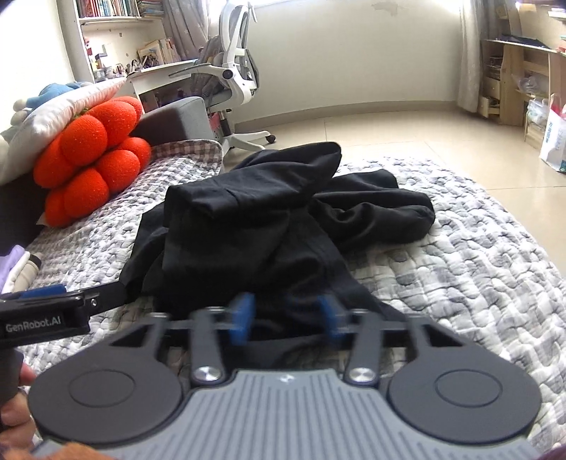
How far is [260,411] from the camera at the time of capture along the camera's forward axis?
4.6cm

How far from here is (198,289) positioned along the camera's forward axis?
6.36 inches

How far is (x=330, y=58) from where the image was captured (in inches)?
67.98

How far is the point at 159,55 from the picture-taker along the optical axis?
1.465 metres

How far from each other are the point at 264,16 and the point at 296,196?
2.161m

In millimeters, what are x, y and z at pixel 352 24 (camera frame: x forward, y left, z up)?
(1510, -530, 1634)

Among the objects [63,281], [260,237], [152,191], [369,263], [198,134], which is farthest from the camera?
[198,134]

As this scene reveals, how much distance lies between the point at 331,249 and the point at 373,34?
218.4 cm

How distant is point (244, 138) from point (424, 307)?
63.39 inches

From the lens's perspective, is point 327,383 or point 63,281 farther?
point 63,281

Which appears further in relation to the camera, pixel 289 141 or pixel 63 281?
pixel 289 141

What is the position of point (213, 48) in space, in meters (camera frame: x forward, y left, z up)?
(1.115, 0.379, 0.999)

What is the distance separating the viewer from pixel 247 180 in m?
0.207

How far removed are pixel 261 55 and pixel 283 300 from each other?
218.5 centimetres

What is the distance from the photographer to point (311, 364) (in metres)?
0.137

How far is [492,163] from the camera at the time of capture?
103.3 cm

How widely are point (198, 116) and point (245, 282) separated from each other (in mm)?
752

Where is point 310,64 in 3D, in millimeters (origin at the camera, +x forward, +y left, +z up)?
(1777, -207, 1355)

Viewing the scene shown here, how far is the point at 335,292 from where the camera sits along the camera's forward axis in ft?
0.560

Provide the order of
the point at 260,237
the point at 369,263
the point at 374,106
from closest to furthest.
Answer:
1. the point at 260,237
2. the point at 369,263
3. the point at 374,106

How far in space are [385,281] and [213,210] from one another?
0.137 m

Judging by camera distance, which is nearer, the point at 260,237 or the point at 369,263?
the point at 260,237

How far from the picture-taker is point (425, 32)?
1.409 meters
